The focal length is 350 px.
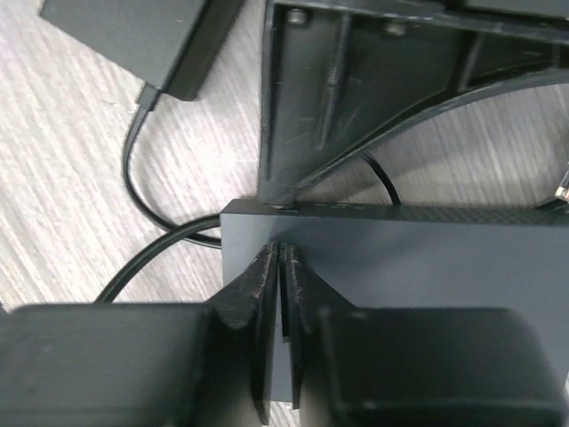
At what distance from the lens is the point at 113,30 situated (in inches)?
5.34

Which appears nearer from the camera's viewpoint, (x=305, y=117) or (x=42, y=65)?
(x=305, y=117)

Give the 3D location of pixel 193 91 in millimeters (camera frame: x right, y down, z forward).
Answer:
(-42, -55, 157)

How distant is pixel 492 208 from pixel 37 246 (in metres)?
0.236

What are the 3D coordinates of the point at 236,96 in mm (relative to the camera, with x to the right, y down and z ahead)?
(-23, -55, 163)

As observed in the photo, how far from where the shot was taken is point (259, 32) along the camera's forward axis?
156mm

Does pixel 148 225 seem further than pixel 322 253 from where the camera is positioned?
Yes

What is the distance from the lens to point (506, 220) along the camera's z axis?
145mm

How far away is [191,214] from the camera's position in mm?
178

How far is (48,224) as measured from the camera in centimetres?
18.5

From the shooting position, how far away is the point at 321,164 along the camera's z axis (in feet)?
0.432

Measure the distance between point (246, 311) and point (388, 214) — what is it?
0.297 ft

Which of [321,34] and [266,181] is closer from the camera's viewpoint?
[321,34]

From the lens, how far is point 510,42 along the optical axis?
9.4 centimetres

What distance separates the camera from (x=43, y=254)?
0.620ft

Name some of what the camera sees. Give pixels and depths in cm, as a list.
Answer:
- flat black box (427, 277): 14.4 cm

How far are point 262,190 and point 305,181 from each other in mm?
19

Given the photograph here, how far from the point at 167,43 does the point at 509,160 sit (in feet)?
0.521
